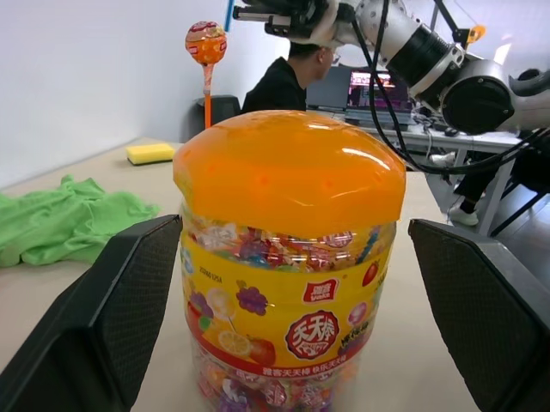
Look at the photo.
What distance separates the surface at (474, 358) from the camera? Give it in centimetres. 7.0 centimetres
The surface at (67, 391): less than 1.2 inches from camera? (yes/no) No
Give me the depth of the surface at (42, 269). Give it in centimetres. 37.8 centimetres
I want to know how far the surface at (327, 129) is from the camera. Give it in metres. 0.174 metres
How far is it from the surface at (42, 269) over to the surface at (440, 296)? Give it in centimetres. 42.6 centimetres
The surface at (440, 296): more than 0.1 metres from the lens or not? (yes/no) No
